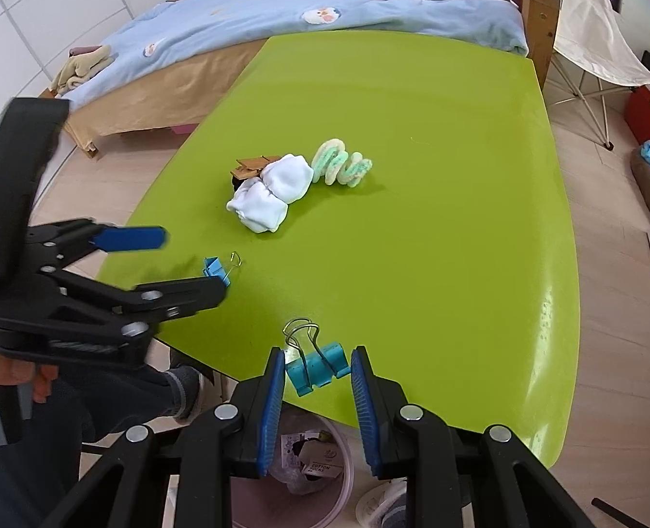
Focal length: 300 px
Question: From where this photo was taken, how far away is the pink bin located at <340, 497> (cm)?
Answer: 26.6 cm

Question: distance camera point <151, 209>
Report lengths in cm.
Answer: 28.0 cm

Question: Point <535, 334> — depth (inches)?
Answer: 6.5 in

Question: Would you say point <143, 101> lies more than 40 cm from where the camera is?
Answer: Yes

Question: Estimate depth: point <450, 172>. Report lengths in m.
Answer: 0.237 m

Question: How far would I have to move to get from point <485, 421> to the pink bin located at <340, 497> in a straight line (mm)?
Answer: 226 mm

